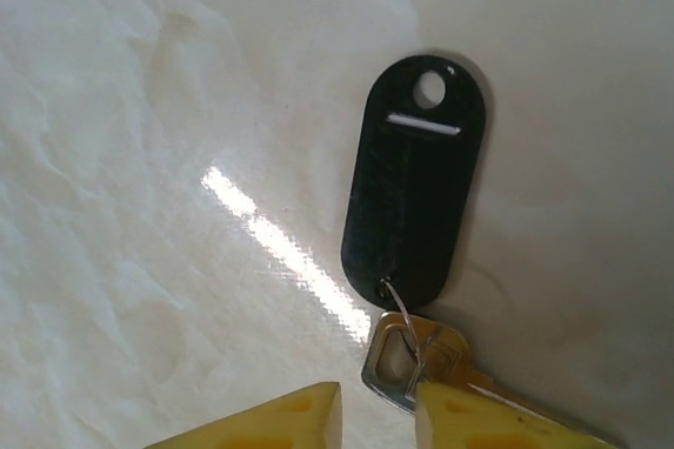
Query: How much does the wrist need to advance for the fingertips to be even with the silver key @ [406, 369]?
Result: 0.6 cm.
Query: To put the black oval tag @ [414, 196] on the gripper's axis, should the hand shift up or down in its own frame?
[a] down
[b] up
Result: b
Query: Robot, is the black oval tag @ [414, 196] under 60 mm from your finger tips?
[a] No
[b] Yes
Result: b
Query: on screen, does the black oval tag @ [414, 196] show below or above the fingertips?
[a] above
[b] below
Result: a
